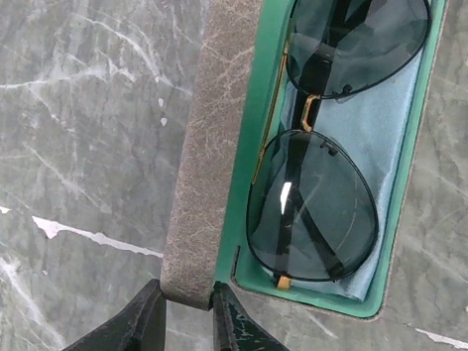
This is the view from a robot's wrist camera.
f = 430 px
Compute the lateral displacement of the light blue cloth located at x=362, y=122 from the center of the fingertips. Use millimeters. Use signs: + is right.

71

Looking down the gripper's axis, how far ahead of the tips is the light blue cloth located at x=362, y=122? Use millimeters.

74

